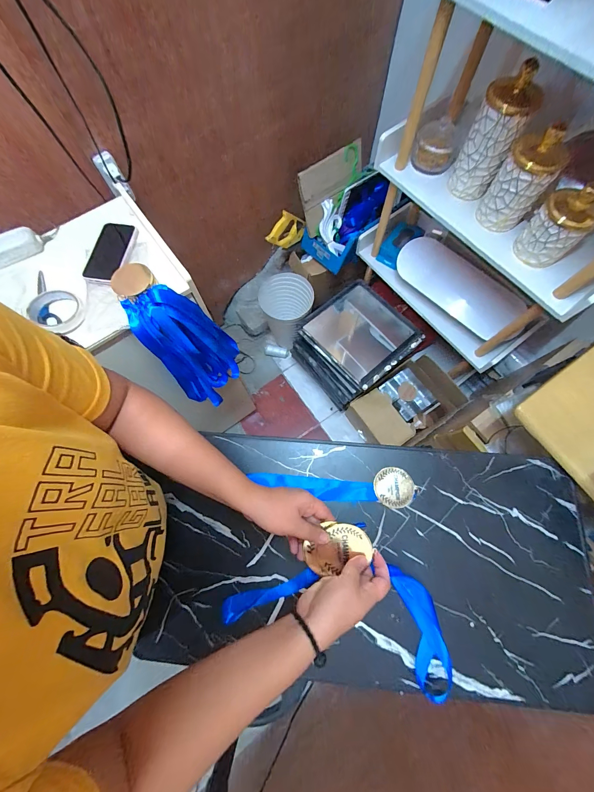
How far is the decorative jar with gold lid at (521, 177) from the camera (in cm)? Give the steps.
Opposite edges: (563, 122), (485, 229)
True span ≈ 27.9 cm
Span in pixels = √((563 - 485)² + (229 - 122)²) = 132 px
Focal length ≈ 300 px
Distance = focal length · true span / span in pixels = 300 · 27.9 / 132 = 63.4 cm
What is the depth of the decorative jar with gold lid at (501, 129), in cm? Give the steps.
Opposite edges: (537, 59), (451, 194)
True span ≈ 34.7 cm
Span in pixels = √((537 - 451)² + (194 - 59)²) = 160 px
Distance = focal length · true span / span in pixels = 300 · 34.7 / 160 = 65.1 cm
